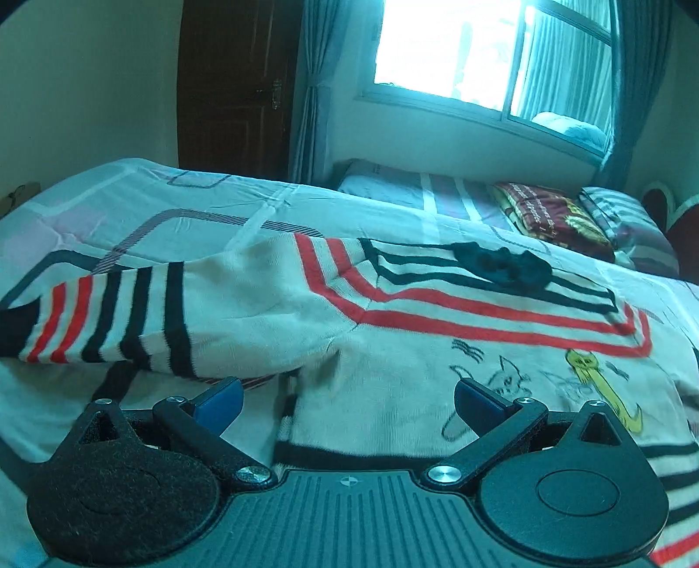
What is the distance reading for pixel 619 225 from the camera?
1.135m

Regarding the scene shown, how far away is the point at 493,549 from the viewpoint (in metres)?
0.040

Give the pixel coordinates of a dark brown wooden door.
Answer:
(232, 88)

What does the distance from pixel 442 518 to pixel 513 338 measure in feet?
0.872

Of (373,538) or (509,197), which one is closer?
(373,538)

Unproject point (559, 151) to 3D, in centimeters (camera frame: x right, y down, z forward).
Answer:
(128.8, -92.1, 153.8)

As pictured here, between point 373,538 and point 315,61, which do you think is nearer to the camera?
point 373,538

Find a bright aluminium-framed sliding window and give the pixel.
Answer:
[472,53]

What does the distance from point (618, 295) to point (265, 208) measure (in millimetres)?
539

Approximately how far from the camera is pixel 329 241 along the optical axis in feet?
1.134

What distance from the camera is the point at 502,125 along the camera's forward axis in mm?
1534

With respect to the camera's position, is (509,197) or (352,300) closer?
(352,300)

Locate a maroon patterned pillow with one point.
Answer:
(551, 219)

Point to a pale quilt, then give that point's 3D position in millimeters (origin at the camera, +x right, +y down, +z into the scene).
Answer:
(144, 210), at (-298, -134, 395)

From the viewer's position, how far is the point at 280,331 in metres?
0.235

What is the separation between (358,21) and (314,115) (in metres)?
0.634

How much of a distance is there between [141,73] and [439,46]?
1755 millimetres

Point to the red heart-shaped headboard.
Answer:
(682,223)

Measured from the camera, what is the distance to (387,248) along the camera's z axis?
0.364 meters

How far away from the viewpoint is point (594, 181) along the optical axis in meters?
1.537

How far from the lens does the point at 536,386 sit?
232mm

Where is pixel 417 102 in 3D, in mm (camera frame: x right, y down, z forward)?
(379, -1113, 1543)
